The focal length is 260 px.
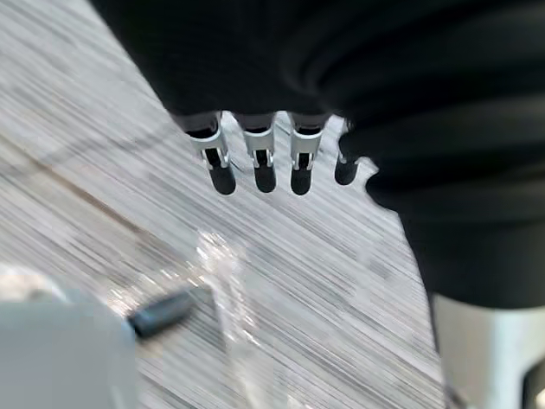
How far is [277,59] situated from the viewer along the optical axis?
0.068 metres

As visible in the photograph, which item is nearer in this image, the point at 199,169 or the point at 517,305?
the point at 517,305

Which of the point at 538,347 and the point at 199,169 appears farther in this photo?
the point at 199,169

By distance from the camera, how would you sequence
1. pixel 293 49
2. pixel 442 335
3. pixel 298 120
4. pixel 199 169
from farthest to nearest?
pixel 199 169
pixel 298 120
pixel 442 335
pixel 293 49

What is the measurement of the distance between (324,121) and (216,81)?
0.058m

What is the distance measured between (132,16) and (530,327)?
131 millimetres

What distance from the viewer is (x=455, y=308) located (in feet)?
0.252

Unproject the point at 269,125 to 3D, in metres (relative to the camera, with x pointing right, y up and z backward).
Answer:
(-0.001, 0.039, -0.132)

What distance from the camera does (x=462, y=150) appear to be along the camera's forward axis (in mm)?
54

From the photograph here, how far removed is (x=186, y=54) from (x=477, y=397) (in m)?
0.135

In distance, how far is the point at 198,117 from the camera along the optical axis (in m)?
0.102

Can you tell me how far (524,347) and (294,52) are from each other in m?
0.101

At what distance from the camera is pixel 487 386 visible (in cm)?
7.6

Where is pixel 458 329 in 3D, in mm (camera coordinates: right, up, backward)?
(58, -39, -78)

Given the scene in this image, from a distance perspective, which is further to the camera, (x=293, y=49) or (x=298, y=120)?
(x=298, y=120)

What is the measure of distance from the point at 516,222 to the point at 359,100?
44mm

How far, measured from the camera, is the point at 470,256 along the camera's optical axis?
0.205 feet

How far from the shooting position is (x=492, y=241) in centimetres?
5.8

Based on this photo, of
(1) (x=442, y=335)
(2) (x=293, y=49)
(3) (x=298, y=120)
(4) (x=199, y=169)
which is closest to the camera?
(2) (x=293, y=49)

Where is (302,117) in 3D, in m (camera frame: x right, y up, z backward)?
(0.013, 0.037, -0.113)

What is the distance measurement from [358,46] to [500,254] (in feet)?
0.185

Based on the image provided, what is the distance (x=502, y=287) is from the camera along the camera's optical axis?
62 mm

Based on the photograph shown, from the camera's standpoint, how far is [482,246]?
0.060 meters
